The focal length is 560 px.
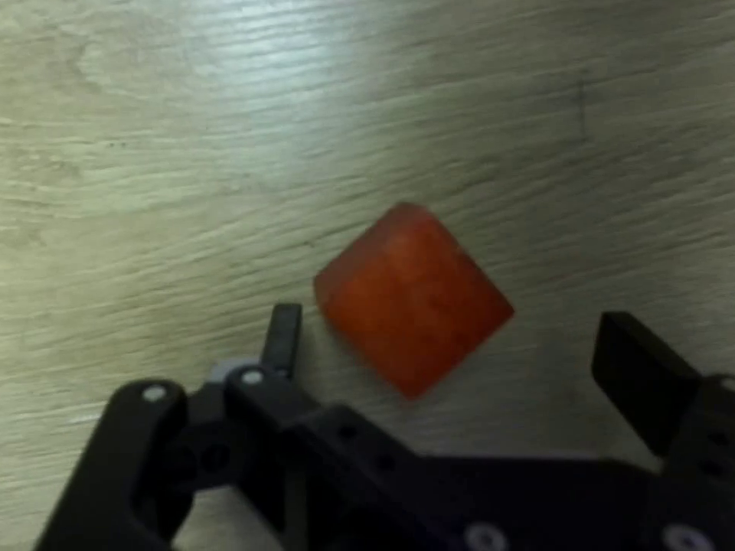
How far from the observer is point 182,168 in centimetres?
17.3

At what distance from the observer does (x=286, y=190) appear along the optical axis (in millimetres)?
177

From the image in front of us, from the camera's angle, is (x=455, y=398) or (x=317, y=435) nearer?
(x=317, y=435)

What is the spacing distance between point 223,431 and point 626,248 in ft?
0.48

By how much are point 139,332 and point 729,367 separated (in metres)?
0.20

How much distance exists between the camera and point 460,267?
0.15m

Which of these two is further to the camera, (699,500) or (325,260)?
(325,260)

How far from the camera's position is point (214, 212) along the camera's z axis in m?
0.18

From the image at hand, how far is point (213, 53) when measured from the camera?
0.549 feet

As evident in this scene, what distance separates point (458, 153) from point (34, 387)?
15.9 cm

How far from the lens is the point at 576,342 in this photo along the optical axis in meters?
0.20

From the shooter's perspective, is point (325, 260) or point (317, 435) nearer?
point (317, 435)

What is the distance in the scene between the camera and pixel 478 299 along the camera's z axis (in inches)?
6.13

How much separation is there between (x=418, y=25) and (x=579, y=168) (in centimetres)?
6.9

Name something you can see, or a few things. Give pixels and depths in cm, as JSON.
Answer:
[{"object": "orange cube", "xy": [416, 307], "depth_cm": 15.4}]

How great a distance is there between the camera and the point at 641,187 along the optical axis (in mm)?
189

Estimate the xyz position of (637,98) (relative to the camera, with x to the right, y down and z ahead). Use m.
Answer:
(0.085, -0.056, 0.184)

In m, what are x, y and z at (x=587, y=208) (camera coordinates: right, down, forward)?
(0.072, -0.022, 0.189)
